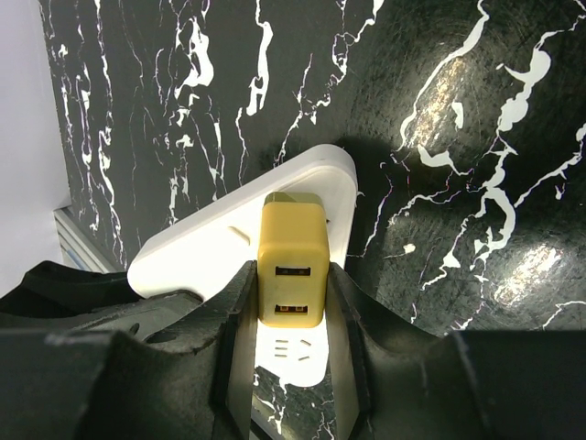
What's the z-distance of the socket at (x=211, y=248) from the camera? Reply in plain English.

The socket at (x=211, y=248) sits about 0.180 meters away.

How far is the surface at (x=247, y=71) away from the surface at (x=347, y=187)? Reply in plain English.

Looks like 0.100 meters.

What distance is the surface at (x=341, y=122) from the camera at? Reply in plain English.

Roughly 0.181 meters from the viewpoint.

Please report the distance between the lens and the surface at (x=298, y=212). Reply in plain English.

That's 0.141 meters.

